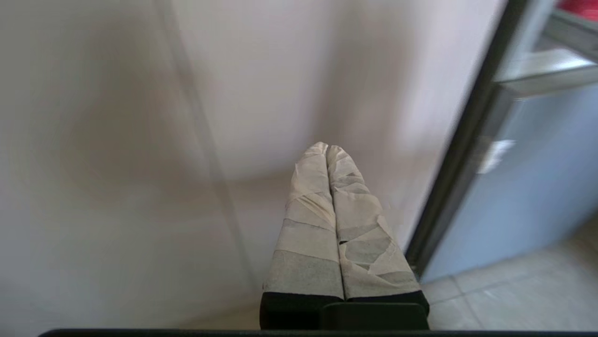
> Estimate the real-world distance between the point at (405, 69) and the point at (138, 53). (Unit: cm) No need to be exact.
I'd say 42 cm.
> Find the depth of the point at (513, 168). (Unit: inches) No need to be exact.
Close to 28 in.
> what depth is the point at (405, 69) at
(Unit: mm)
That's 533 mm.
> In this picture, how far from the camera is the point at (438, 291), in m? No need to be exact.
1.10 m.
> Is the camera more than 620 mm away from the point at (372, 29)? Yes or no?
No
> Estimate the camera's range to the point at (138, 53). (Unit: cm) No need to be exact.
About 40 cm from the camera.
